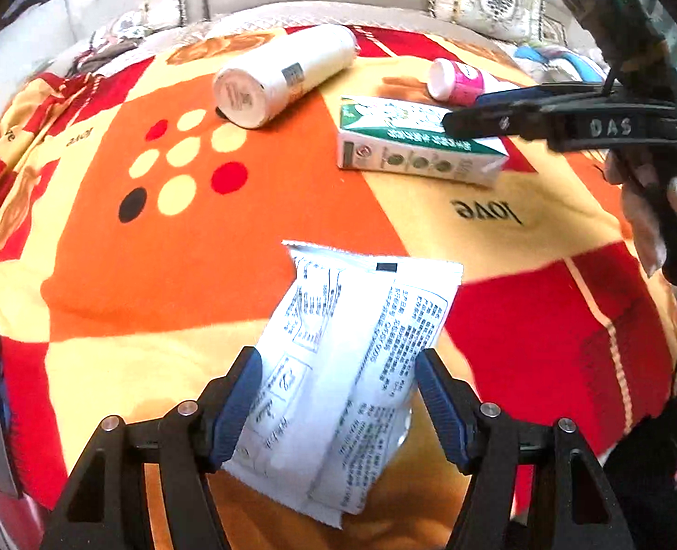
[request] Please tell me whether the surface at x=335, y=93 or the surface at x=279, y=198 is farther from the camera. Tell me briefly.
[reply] Probably the surface at x=335, y=93.
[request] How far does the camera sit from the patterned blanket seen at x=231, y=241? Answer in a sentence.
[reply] I'd estimate 0.160 m.
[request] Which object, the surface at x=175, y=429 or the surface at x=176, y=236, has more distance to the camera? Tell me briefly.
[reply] The surface at x=176, y=236, by depth.
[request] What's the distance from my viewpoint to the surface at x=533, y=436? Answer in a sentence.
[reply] It's roughly 0.062 m from the lens.
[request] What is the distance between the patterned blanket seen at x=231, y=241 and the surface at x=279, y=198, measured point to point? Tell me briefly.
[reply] 0.041 m
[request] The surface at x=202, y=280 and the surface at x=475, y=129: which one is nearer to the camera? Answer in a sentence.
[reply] The surface at x=475, y=129 is in front.
